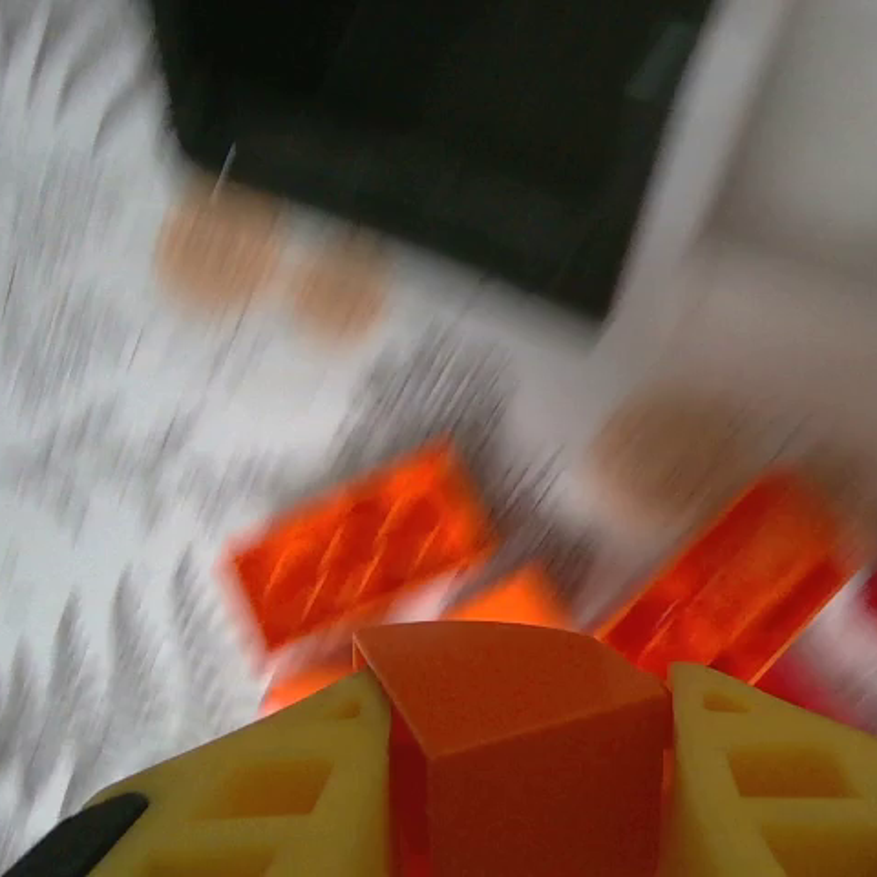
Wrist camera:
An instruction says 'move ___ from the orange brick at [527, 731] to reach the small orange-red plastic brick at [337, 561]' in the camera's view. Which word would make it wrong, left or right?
right
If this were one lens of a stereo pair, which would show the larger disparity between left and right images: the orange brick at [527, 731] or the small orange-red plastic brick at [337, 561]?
the orange brick
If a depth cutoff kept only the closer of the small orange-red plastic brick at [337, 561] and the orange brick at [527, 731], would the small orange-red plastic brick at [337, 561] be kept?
no
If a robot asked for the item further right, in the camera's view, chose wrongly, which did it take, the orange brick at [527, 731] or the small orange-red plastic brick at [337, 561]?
the small orange-red plastic brick
